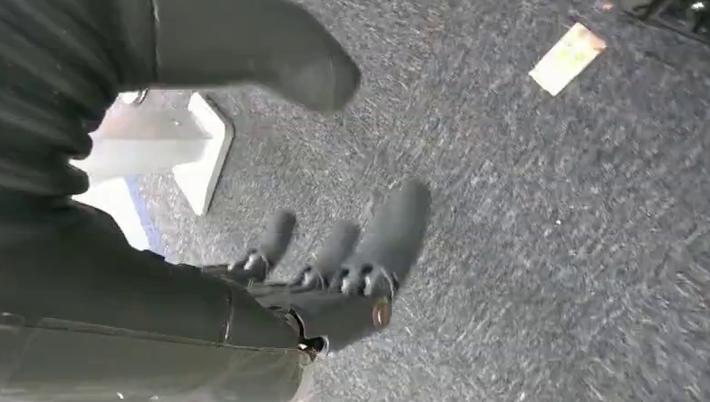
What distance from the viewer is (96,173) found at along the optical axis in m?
1.159

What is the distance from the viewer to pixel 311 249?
103.8 cm

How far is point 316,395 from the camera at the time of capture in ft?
3.303

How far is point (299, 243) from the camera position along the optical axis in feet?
3.511
